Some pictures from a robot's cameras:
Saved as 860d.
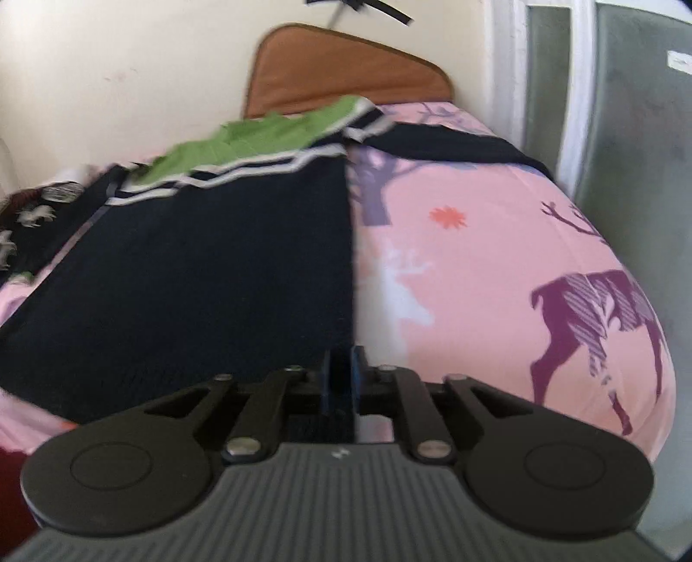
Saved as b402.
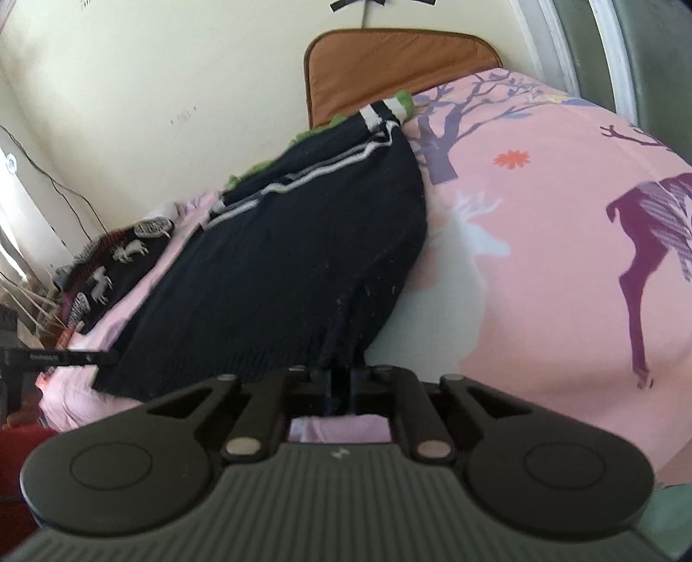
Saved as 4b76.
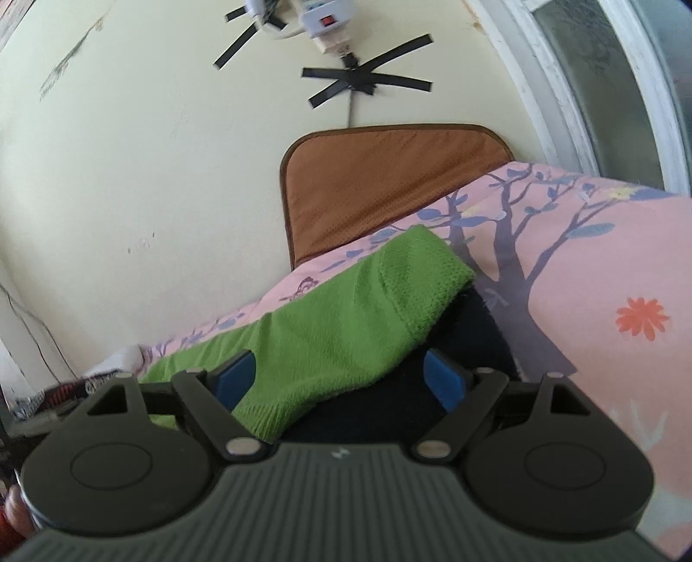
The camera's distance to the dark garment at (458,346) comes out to 165 millimetres.
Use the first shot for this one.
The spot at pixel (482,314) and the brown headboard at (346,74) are 472 millimetres apart.
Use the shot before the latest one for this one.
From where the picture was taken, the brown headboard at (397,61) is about 509 millimetres away.
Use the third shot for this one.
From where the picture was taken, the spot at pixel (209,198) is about 525 millimetres away.
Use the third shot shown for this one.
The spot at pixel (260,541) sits 34 millimetres from the camera.
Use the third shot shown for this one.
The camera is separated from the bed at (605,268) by 155 millimetres.
